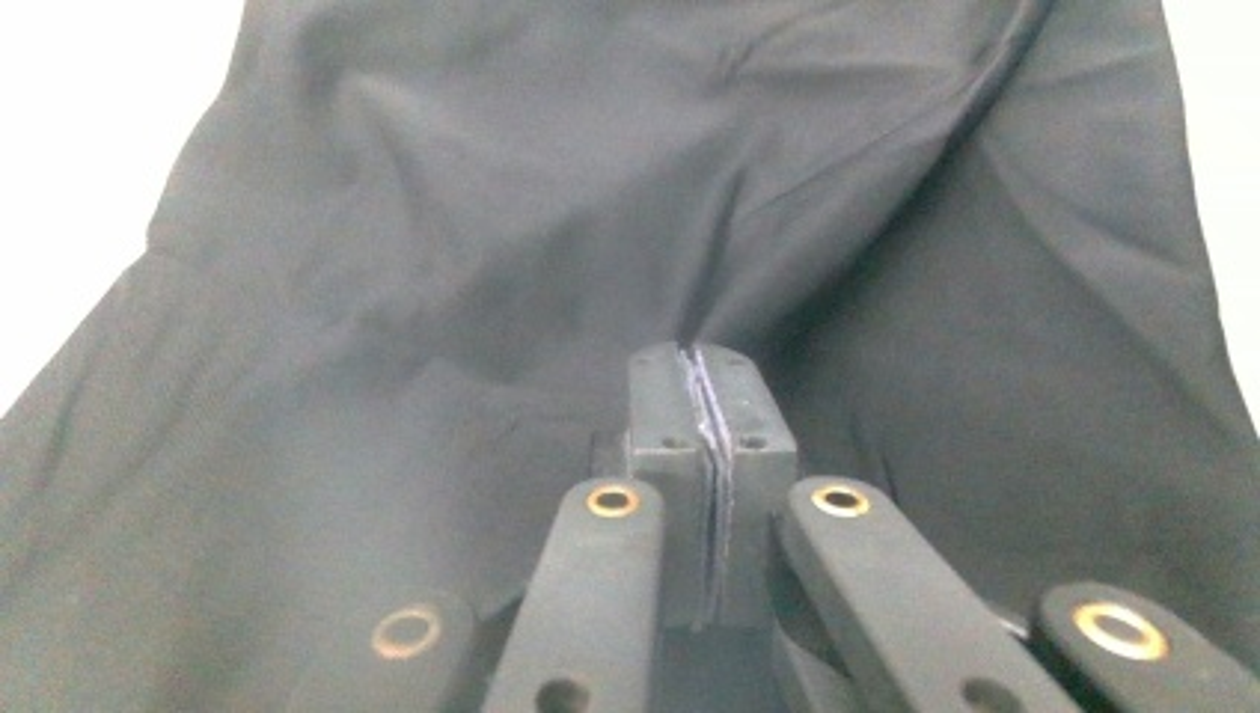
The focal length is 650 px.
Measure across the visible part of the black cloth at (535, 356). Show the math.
True size ≈ 26.3 cm
Endpoints: (57, 356), (1222, 356)
Apparent size = 1222 − 57 = 1165 px
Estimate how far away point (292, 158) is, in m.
0.198
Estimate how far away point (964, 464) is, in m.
0.119
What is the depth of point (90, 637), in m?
0.130
